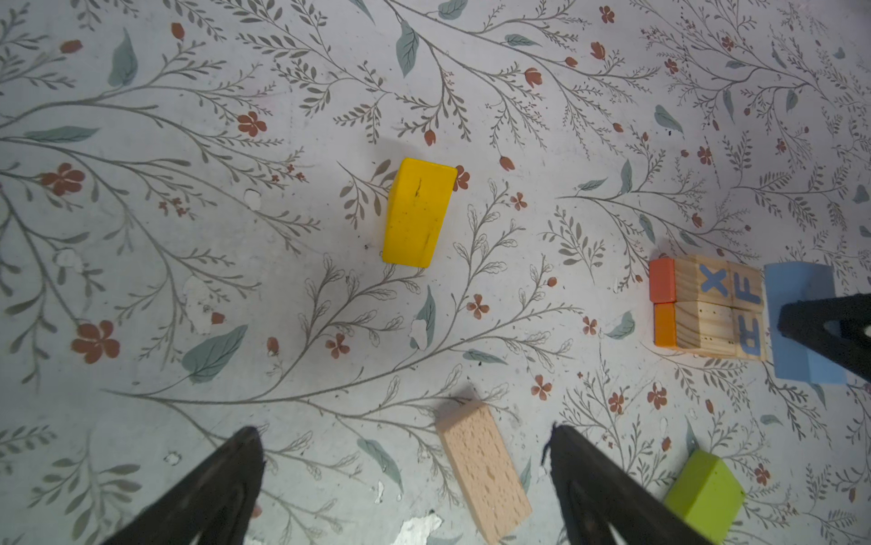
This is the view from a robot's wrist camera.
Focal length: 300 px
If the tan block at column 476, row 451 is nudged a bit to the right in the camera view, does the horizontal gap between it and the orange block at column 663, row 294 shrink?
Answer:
yes
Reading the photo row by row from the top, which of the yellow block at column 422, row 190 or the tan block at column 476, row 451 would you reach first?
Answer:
the yellow block
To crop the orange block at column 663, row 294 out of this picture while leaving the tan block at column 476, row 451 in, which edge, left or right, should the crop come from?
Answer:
right
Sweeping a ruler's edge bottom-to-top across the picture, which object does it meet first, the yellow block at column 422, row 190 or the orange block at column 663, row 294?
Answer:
the orange block
